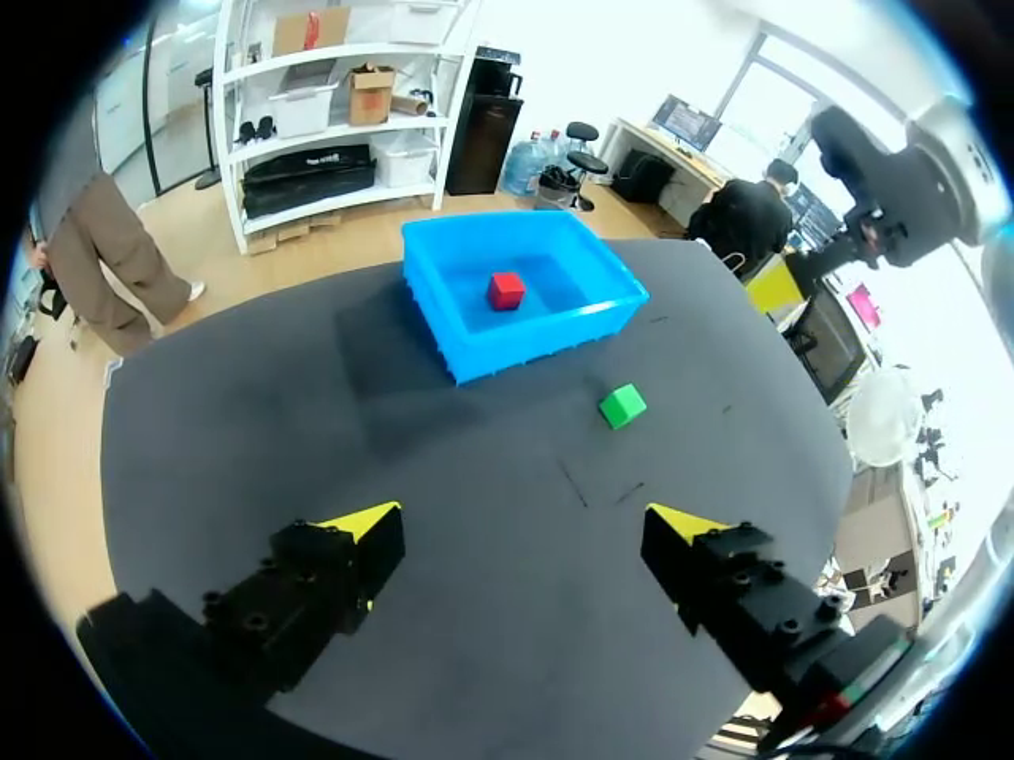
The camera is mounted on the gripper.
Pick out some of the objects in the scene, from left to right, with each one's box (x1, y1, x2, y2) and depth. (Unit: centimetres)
- white metal shelf: [242, 180, 436, 234]; 136.8 cm
- black bag: [244, 144, 375, 218]; 102.2 cm
- white plastic bin: [371, 130, 437, 187]; 127.4 cm
- blue plastic tray: [402, 211, 650, 385]; 41.6 cm
- red cube: [486, 272, 524, 310]; 33.3 cm
- black office chair: [566, 122, 608, 212]; 173.5 cm
- green cube: [599, 383, 646, 429]; 30.6 cm
- black bag: [612, 149, 673, 203]; 219.2 cm

